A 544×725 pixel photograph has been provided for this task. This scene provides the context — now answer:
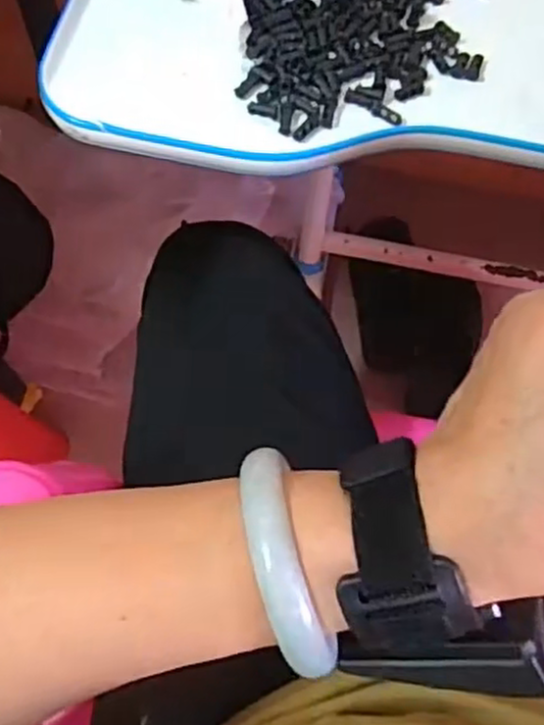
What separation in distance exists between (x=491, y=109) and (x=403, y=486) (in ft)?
0.858

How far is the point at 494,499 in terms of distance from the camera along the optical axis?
0.620ft

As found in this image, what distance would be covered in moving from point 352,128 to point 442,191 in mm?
669

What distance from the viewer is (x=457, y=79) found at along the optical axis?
1.274 ft

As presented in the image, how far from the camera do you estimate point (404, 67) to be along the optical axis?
1.270ft

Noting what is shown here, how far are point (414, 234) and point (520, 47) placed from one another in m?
0.641

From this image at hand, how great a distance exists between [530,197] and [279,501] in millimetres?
834

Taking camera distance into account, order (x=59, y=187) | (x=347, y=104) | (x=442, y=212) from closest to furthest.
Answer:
(x=347, y=104) < (x=59, y=187) < (x=442, y=212)

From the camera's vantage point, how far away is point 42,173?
80.8 centimetres

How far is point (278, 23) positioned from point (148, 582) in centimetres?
31.6

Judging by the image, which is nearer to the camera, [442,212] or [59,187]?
[59,187]

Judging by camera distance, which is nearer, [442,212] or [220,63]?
[220,63]

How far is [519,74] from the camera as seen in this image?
1.296 ft

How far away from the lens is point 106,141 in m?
0.379

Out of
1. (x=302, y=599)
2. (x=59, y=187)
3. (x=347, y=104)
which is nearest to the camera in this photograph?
(x=302, y=599)

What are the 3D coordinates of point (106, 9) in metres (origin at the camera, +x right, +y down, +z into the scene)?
(-0.097, -0.208, 0.402)

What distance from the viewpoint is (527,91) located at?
0.389 m

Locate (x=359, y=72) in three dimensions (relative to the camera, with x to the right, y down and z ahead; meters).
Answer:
(0.049, -0.163, 0.385)

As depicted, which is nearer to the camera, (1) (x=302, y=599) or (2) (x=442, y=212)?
(1) (x=302, y=599)

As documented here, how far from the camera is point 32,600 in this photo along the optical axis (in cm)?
22.4

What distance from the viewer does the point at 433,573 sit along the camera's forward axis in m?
0.195

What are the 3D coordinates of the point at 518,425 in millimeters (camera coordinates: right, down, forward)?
(64, 16, 188)

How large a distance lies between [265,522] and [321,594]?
2.6 cm
